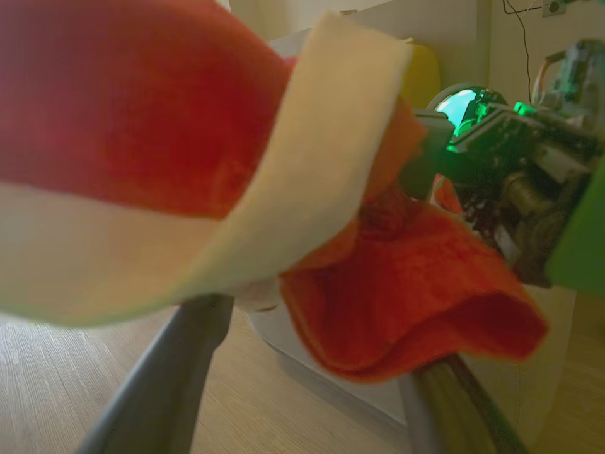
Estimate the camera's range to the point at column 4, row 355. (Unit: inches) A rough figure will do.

39

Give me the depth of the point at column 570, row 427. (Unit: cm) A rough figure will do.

52

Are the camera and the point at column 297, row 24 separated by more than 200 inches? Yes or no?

no

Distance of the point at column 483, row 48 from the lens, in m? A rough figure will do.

1.29

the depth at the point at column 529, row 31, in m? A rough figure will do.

1.24

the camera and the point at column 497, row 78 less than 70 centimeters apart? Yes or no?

no

